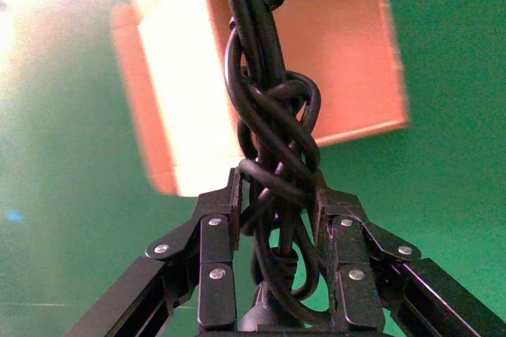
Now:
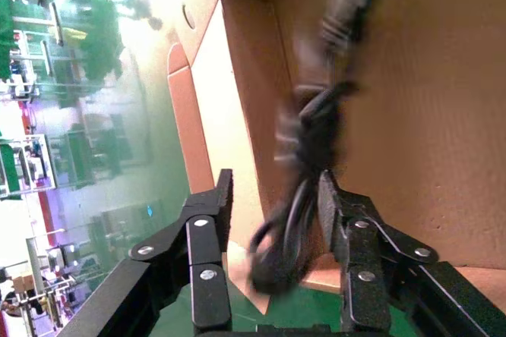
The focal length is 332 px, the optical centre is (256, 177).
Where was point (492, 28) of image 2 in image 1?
[366, 6]
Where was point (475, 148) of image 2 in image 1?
[359, 67]
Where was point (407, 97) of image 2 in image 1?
[324, 42]
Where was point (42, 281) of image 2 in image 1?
out of view
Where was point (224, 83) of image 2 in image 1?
[200, 29]
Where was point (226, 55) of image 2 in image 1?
[208, 7]
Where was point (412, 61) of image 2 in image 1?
[327, 21]
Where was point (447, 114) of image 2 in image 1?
[345, 50]
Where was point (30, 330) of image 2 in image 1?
out of view
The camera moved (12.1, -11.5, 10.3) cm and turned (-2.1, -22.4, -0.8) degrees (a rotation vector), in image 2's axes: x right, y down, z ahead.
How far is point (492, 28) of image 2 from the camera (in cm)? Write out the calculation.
In image 1: (366, 6)
Lens distortion: small
With the camera's turn undone = (366, 6) rotated by (2.1, 22.4, 0.8) degrees = (551, -54)
Parallax in y = -54 - 28 = -82 px
Pixels from centre = -54 - 177 = -231 px
Depth = (focal length · move down - pixels from centre · move ahead) / parallax = (332 · (-11.5) - (-231) · 10.3) / (-82) = (-3818 - (-2379.3)) / (-82) = -1438.7 / (-82) = 17.5 cm
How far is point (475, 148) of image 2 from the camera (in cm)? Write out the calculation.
In image 1: (359, 67)
Lens distortion: small
With the camera's turn undone = (359, 67) rotated by (2.1, 22.4, 0.8) degrees = (537, 27)
Parallax in y = 27 - 148 = -121 px
Pixels from centre = 27 - 177 = -150 px
Depth = (focal length · move down - pixels from centre · move ahead) / parallax = (332 · (-11.5) - (-150) · 10.3) / (-121) = (-3818 - (-1545)) / (-121) = -2273 / (-121) = 18.8 cm
